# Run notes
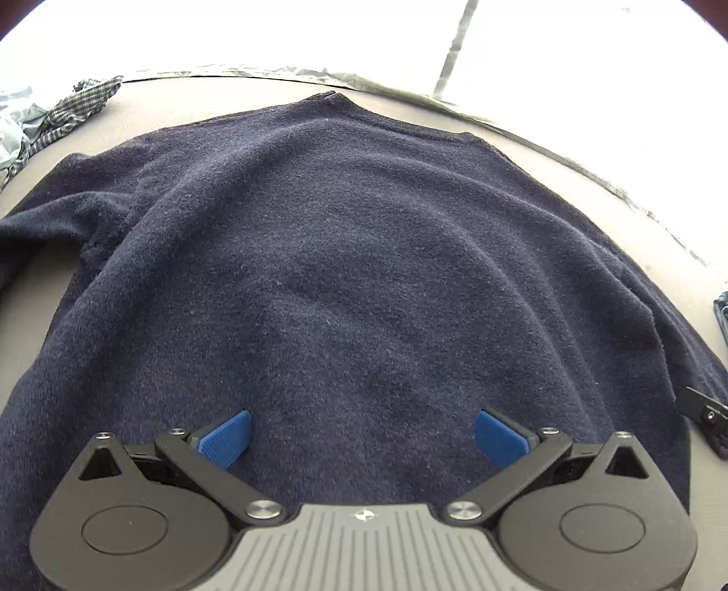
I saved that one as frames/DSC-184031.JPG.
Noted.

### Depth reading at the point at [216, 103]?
~353 mm

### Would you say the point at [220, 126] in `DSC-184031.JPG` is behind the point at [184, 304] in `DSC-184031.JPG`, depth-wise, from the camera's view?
yes

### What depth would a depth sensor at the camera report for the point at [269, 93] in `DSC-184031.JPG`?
~383 mm

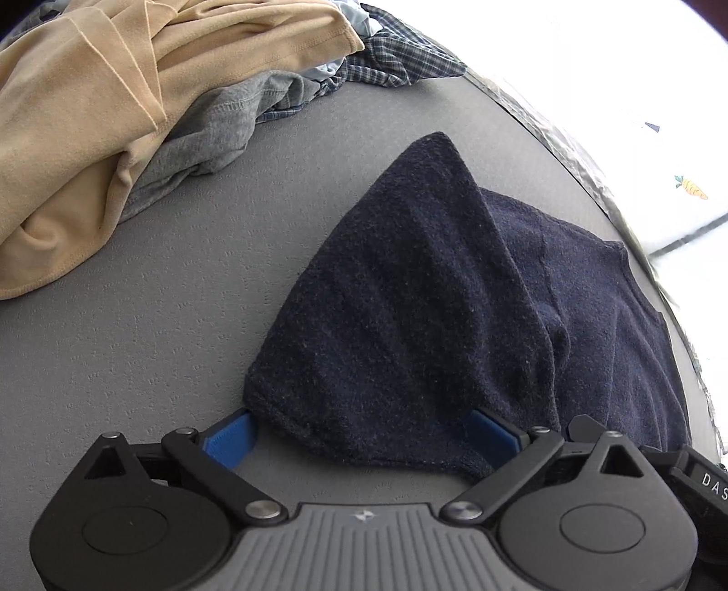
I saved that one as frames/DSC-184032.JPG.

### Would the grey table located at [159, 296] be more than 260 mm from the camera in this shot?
no

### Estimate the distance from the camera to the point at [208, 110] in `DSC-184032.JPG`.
~136 mm

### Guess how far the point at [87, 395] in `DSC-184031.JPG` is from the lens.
~149 mm

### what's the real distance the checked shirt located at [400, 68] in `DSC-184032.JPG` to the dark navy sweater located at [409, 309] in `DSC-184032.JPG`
~279 mm

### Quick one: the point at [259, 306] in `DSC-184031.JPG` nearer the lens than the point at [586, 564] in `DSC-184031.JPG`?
no

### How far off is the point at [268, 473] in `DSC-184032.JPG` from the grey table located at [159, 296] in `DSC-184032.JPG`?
~103 mm

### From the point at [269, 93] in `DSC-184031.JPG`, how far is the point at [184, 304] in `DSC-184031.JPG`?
~370 mm

